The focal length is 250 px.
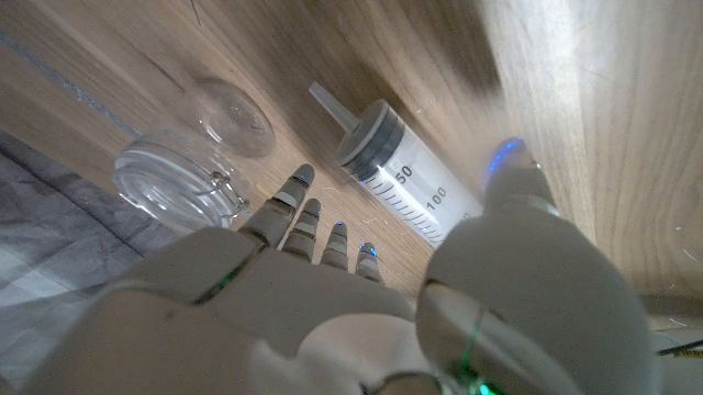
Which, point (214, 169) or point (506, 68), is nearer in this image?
point (506, 68)

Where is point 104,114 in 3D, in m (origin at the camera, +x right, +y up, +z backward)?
(-0.267, 0.090, -0.261)

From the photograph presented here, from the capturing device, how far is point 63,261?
387 millimetres

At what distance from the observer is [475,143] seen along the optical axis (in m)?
0.170

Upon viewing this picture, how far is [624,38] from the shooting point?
11.2 centimetres

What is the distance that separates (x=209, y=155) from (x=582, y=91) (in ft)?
0.721

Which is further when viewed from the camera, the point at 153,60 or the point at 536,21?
the point at 153,60

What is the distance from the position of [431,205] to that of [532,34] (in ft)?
0.302

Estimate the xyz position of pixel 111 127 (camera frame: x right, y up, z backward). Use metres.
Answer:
(-0.274, 0.081, -0.276)

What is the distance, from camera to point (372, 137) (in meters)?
0.138

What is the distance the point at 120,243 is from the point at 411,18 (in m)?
0.567

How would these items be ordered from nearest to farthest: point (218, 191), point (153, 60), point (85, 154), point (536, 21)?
point (536, 21) < point (218, 191) < point (153, 60) < point (85, 154)

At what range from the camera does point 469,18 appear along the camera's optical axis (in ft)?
0.397

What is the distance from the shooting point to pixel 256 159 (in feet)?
0.792

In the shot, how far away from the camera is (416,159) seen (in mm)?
146

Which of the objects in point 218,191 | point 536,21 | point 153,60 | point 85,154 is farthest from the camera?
point 85,154

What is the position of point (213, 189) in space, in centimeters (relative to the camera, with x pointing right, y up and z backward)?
(-8.9, 1.0, -15.4)

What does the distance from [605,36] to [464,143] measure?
78mm

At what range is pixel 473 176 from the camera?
191mm

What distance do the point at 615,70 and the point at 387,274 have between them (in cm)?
30.7

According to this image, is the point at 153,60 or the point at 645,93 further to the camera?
the point at 153,60

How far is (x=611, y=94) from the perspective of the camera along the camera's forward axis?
12.9cm

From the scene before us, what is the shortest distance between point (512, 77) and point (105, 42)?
0.290 m
